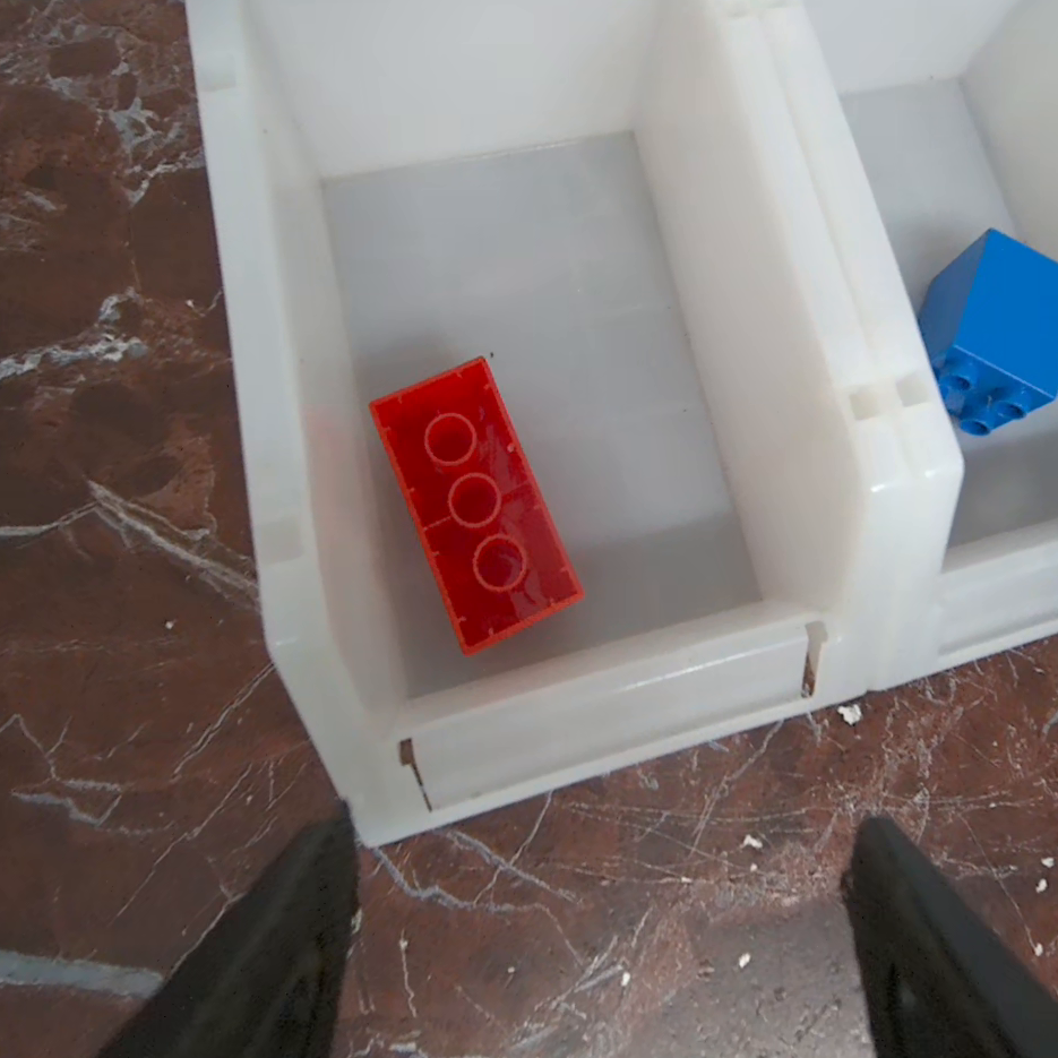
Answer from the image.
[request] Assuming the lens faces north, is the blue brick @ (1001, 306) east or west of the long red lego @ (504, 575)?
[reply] East
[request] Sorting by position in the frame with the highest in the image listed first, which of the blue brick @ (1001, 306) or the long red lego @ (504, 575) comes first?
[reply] The blue brick
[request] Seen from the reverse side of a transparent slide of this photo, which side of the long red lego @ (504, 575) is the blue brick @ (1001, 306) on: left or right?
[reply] Left
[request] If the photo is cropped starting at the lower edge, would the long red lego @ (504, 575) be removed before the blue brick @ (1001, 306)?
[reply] Yes
